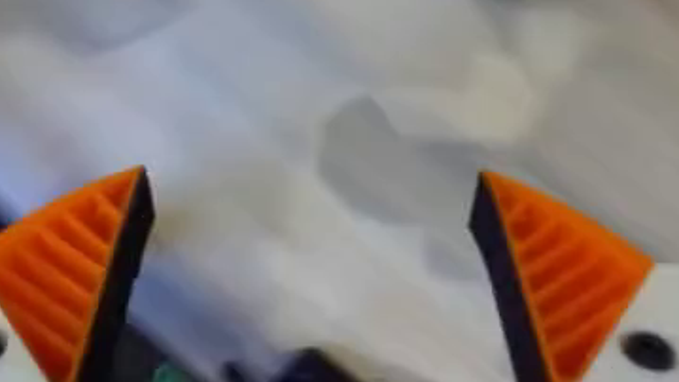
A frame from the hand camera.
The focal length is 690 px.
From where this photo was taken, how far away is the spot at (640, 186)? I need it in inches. 13.2 in
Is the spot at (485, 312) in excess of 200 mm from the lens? Yes
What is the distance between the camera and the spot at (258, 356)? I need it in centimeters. 42.0 cm
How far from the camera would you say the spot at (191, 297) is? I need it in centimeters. 42.0 cm
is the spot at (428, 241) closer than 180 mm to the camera No
